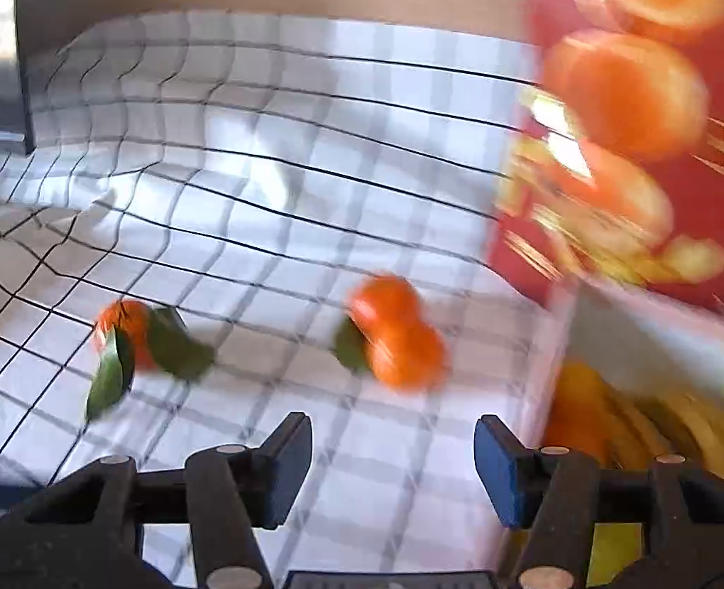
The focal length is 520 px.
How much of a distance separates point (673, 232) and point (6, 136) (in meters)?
0.488

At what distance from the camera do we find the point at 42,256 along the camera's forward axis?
381 millimetres

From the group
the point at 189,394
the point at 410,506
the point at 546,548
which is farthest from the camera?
the point at 189,394

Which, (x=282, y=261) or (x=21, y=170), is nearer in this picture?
(x=282, y=261)

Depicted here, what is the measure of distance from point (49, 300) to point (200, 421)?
18.1cm

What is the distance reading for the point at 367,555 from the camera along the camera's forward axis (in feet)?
0.757

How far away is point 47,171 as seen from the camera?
0.450 m

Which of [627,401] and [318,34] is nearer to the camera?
[627,401]

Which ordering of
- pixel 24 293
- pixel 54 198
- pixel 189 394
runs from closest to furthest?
pixel 189 394
pixel 24 293
pixel 54 198

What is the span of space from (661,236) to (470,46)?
0.190 metres

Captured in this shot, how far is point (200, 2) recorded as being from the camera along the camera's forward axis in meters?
0.390

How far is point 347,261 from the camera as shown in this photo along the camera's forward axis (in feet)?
1.302

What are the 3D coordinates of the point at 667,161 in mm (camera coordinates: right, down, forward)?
(167, -74, 250)

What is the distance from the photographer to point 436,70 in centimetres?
36.8

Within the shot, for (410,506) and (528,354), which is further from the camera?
(528,354)

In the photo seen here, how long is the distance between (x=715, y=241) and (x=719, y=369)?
78 millimetres

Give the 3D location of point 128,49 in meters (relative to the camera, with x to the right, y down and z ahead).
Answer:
(-0.221, -0.227, 0.422)

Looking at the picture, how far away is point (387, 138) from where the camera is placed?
405mm

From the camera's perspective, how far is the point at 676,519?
0.062m

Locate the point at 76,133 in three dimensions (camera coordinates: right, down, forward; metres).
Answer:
(-0.277, -0.154, 0.440)

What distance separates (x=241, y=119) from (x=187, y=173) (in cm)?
6.5

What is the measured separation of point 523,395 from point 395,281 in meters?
0.106

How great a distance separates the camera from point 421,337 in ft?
0.962
